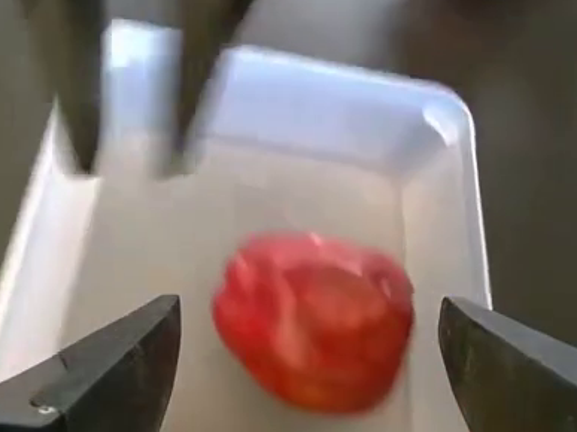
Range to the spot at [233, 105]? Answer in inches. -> 10.0
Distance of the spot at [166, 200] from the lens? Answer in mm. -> 253
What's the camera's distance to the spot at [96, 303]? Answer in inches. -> 8.8
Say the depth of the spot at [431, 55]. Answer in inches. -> 13.5
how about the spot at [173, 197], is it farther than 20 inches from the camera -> No.
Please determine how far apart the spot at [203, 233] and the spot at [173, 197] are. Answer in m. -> 0.025
